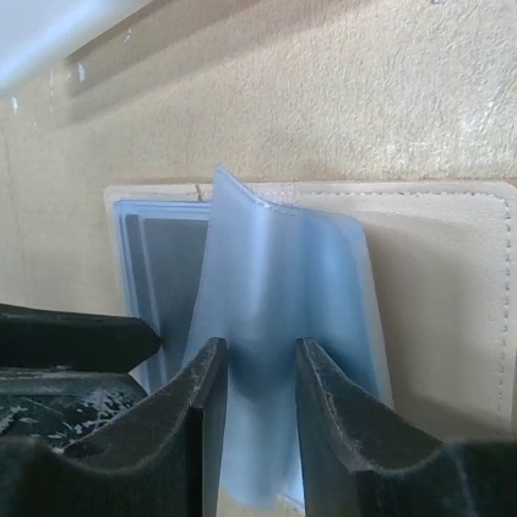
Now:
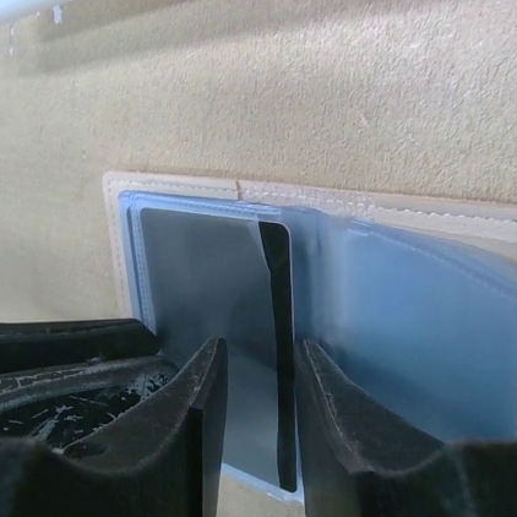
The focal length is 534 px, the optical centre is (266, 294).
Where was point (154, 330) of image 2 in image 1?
[158, 331]
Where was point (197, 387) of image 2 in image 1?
on the gripper
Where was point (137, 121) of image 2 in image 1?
[139, 152]
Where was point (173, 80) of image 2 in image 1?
[162, 112]
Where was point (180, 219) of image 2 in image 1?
[169, 230]
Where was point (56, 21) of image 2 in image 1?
[81, 79]
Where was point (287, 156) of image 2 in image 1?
[248, 163]
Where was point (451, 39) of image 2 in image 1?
[357, 41]
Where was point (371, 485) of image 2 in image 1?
on the gripper
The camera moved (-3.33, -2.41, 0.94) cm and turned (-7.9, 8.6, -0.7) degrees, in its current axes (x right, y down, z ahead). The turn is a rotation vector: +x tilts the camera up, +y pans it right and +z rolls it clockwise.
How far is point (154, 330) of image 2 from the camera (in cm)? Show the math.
Match in image 1: (158, 331)
Lens distortion: small
Without the rotation = (158, 331) rotated by (7.9, -8.6, 0.7) degrees = (71, 255)
Parallax in x = 71 - 154 = -83 px
Pixels from centre = 71 - 266 = -195 px
Depth = (focal length × move right - pixels from centre × move ahead) / parallax = (534 × (-3.33) - (-195) × 0.94) / (-83) = (-1778.22 - (-183.3)) / (-83) = -1594.92 / (-83) = 19.2 cm
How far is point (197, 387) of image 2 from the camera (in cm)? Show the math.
Match in image 1: it moves with the camera, so can't triangulate
Estimated depth ≈ 10.4 cm
